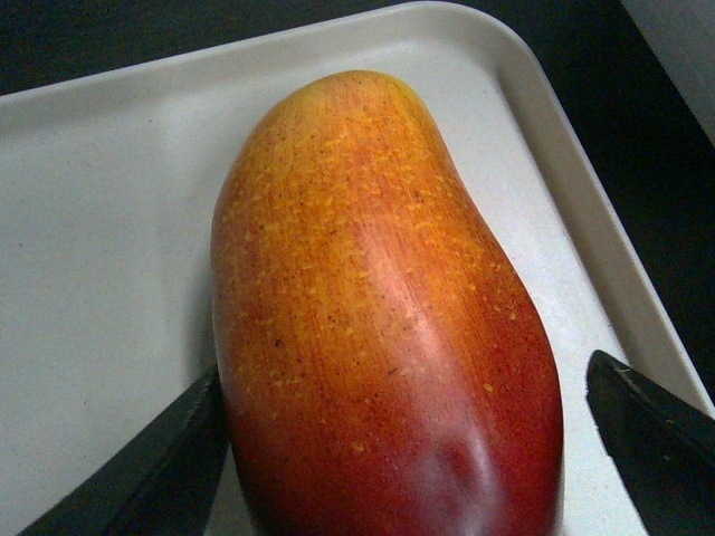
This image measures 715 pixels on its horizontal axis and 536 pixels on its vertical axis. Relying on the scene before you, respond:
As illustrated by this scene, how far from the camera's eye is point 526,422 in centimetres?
7.0

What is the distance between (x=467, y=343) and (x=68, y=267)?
0.115 m

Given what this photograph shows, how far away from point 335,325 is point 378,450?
1.9 centimetres

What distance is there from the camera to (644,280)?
0.115m

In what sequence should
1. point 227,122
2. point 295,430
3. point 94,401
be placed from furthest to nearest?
point 227,122, point 94,401, point 295,430

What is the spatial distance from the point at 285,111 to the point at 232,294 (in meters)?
0.038

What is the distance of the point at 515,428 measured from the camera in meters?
0.069

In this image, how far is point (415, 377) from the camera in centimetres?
6.7

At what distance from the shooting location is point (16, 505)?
109 mm

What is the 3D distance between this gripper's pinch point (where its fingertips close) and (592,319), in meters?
0.056

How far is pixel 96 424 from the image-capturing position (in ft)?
0.373

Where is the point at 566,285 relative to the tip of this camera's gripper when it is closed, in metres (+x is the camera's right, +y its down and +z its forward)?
(0.046, -0.021, 0.024)

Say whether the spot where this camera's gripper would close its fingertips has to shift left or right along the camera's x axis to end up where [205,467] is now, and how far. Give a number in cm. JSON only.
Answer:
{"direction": "left", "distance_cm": 3.9}

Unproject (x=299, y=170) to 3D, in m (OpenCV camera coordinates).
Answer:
(-0.012, -0.019, 0.079)

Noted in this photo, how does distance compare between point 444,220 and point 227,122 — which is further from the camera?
point 227,122

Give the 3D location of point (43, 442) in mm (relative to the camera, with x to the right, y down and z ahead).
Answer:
(-82, 42, 112)

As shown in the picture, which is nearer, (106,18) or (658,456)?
(658,456)

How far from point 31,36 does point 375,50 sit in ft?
0.377

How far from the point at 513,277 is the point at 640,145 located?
3.66 inches

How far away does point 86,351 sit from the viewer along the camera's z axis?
11.9 cm

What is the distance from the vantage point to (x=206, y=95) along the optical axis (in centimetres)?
14.0

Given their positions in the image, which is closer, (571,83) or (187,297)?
(187,297)

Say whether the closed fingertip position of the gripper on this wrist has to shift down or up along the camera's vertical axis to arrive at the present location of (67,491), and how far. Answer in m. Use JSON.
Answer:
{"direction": "down", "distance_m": 0.029}

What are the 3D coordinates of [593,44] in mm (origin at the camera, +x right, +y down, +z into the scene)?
(76, -79, 151)

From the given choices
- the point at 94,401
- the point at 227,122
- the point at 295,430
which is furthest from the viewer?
the point at 227,122

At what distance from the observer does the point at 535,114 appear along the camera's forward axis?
0.134 meters

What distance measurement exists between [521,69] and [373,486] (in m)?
0.127
